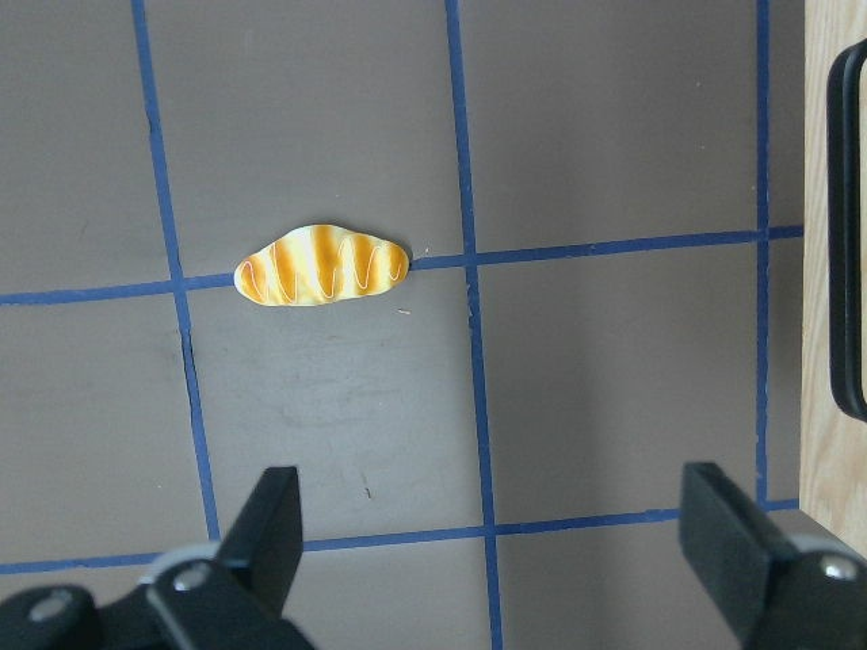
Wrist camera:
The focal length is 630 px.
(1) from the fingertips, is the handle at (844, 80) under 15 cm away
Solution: No
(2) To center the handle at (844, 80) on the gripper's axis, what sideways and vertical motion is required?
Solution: 18.5 cm to the right; 12.5 cm up
